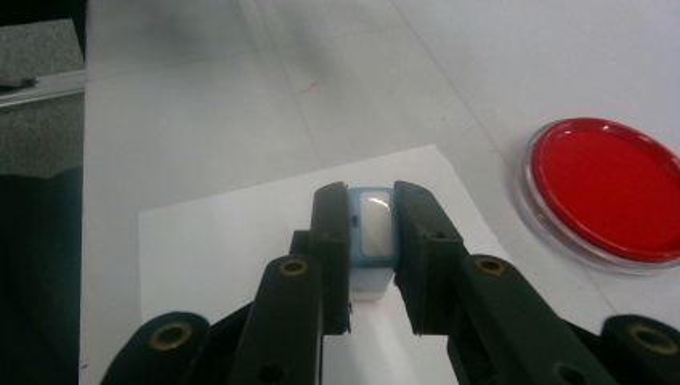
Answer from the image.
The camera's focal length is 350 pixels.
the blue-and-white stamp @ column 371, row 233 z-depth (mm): 81
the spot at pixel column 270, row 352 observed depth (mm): 45
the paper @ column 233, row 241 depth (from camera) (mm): 148
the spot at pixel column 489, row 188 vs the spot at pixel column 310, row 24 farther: spot at pixel column 310, row 24
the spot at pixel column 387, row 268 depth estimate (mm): 80
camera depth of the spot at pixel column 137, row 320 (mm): 131
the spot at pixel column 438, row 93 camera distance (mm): 201
